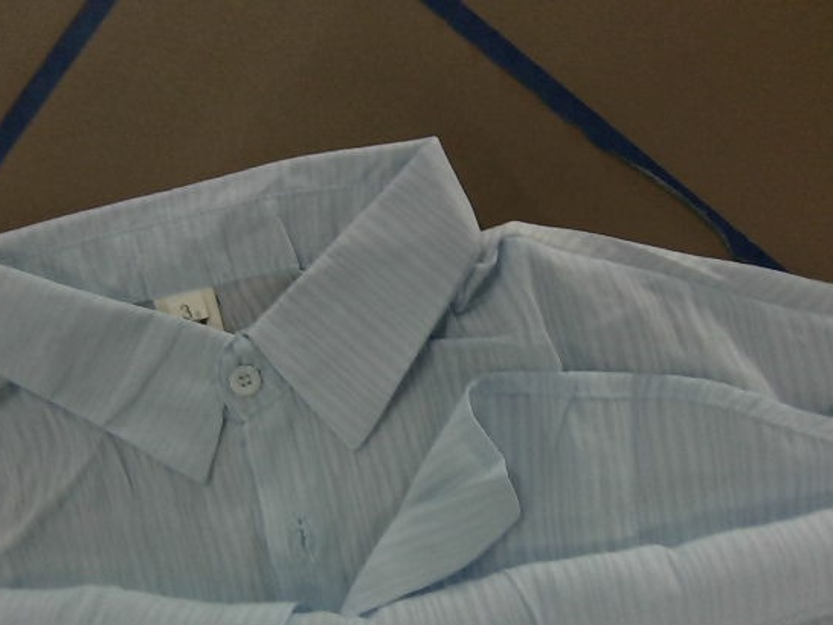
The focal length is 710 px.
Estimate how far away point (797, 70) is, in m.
0.27
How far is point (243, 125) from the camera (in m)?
0.28
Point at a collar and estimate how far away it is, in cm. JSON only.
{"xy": [356, 220], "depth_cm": 28.0}
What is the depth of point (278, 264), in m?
0.28
